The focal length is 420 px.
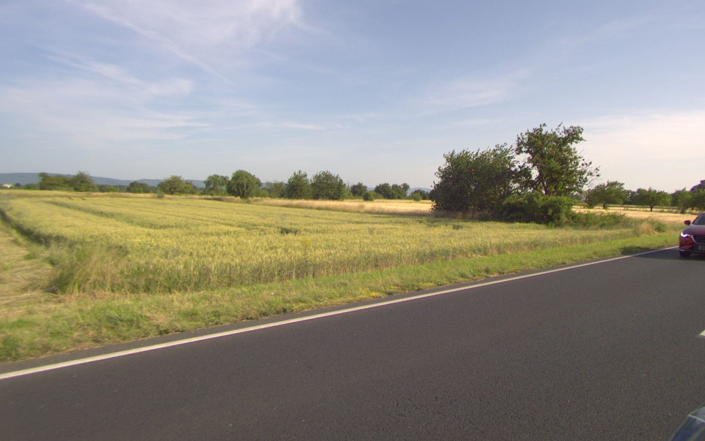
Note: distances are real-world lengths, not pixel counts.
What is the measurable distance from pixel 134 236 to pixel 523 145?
35.8m

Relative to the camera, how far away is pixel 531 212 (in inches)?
1432

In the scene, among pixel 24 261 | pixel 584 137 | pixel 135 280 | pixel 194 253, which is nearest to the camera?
pixel 135 280

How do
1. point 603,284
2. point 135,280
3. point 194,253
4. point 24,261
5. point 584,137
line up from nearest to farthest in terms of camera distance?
point 603,284
point 135,280
point 194,253
point 24,261
point 584,137

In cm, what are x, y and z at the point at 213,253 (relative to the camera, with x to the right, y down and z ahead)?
(-373, 86, 1146)

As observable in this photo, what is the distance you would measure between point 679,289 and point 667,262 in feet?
15.6

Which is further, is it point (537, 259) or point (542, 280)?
point (537, 259)

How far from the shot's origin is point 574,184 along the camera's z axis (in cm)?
3408

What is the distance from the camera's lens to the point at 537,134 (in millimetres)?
34572

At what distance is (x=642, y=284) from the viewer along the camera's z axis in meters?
8.30

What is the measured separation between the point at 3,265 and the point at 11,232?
12.5 m

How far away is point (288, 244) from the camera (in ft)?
44.1

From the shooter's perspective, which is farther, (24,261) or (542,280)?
(24,261)

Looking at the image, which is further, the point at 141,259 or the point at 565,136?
the point at 565,136

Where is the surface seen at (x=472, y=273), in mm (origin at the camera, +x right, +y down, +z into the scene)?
(2590, 1092, 9007)

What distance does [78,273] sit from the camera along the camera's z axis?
843 cm

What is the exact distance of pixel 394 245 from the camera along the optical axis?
14.4 meters

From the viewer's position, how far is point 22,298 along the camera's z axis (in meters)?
7.99

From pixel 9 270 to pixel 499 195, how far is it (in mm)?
37613

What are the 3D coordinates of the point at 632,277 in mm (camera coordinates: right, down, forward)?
(6125, 1197, 9051)

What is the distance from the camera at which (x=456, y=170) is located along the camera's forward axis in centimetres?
4387

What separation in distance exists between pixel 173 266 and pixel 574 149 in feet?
122

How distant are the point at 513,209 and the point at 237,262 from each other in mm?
33501
